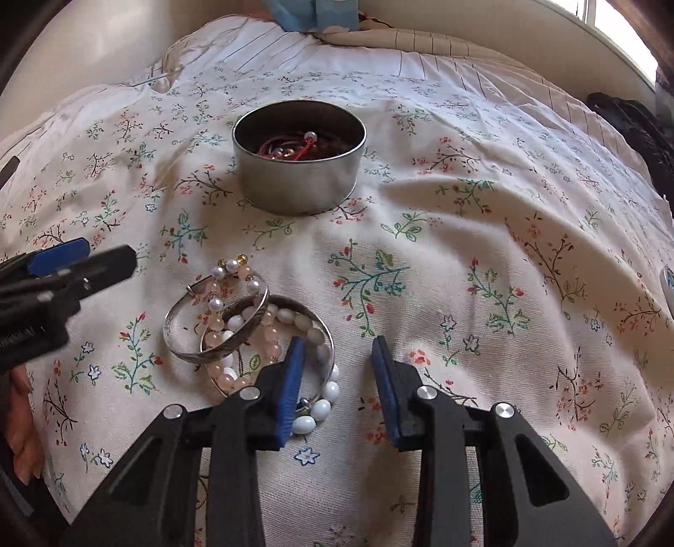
Input: What's the camera depth reading for the surface at (338,135)?
Output: about 19.7 cm
Input: what is distance of the surface at (472,352) to the camera
Output: about 12.0 cm
Input: How much distance separates the camera from the surface at (258,179)?
Output: about 15.8 cm
